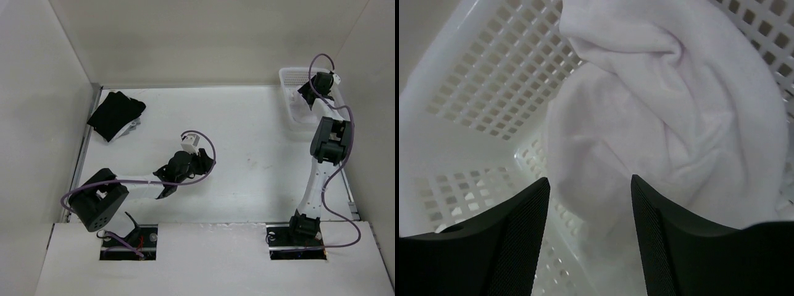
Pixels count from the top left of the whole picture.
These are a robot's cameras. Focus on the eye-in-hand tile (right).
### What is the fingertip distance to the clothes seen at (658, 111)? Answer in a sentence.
Distance from the claw tips to the clothes seen at (658, 111) is estimated at 6.7 centimeters.

